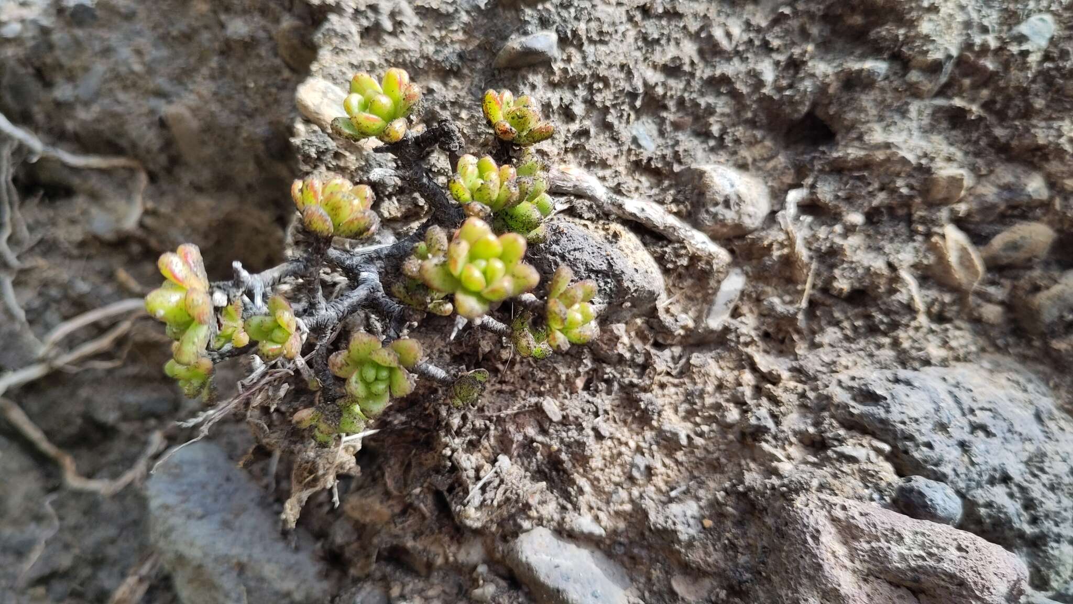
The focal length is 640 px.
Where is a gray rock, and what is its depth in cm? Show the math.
Location: (225, 534)
Opposite edges: (158, 472), (323, 601)
Span in the image = sqrt((323 - 158)^2 + (601 - 472)^2) = 209 px
Physical span ≈ 5.2 cm
Depth = focal length * physical span / span in the image = 640 * 5.2 / 209 = 15.9 cm
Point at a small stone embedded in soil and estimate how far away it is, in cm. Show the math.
Location: (603, 265)
Opposite edges: (545, 227), (659, 299)
Span in the image = sqrt((659 - 545)^2 + (299 - 227)^2) = 135 px
Physical span ≈ 3.0 cm
Depth = focal length * physical span / span in the image = 640 * 3.0 / 135 = 14.2 cm
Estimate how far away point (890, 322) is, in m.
0.147
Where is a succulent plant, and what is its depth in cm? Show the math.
Location: (362, 277)
Opposite edges: (182, 384), (548, 181)
Span in the image = sqrt((548 - 182)^2 + (384 - 181)^2) = 419 px
Physical span ≈ 7.7 cm
Depth = focal length * physical span / span in the image = 640 * 7.7 / 419 = 11.8 cm
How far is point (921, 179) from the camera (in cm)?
15.1
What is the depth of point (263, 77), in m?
0.175
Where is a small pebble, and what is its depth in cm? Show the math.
Location: (927, 500)
Opposite edges: (895, 490), (960, 510)
Span in the image = sqrt((960 - 895)^2 + (510 - 490)^2) = 68 px
Physical span ≈ 1.3 cm
Depth = focal length * physical span / span in the image = 640 * 1.3 / 68 = 12.2 cm
